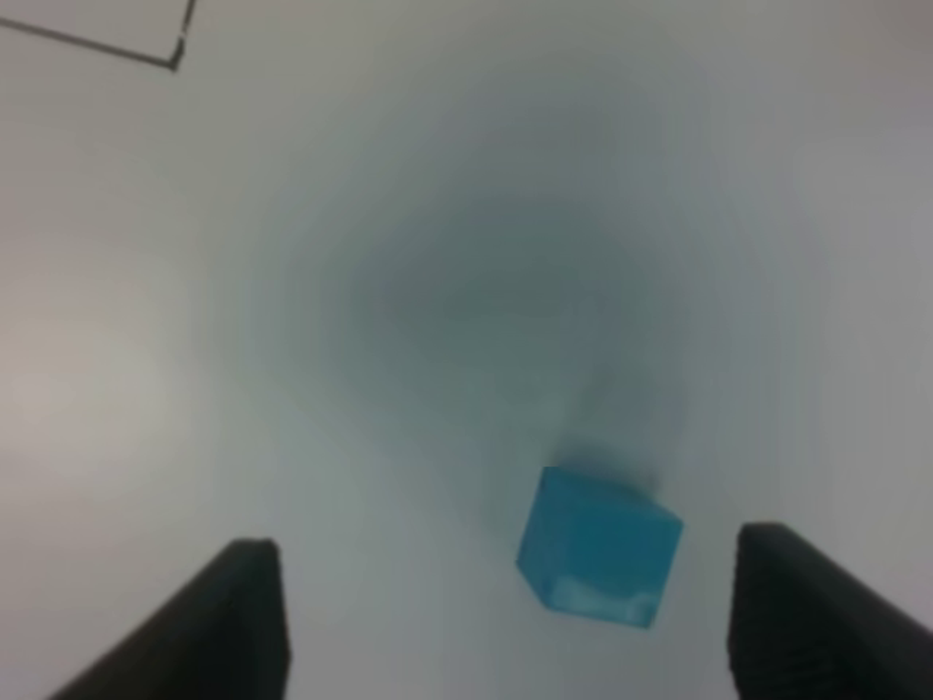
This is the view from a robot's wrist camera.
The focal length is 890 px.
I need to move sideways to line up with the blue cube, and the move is 4 cm right.
